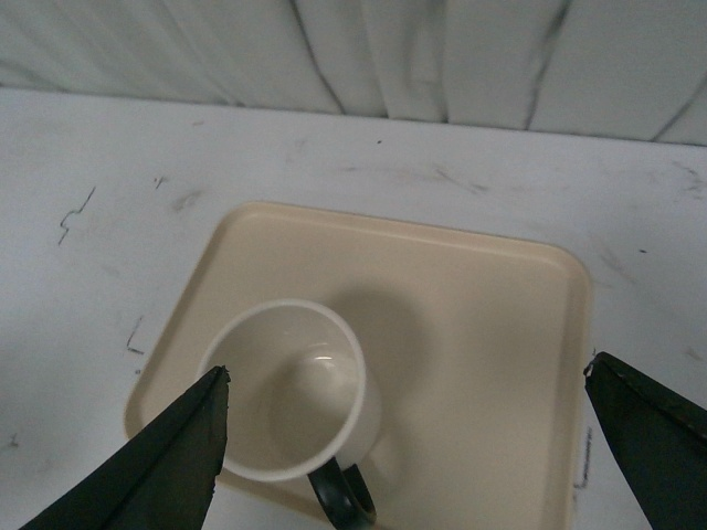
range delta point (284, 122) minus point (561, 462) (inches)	7.7
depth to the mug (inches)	12.3
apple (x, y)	Not found.
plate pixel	(486, 331)
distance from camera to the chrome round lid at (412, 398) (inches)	Not in view.
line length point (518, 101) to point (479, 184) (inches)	2.8
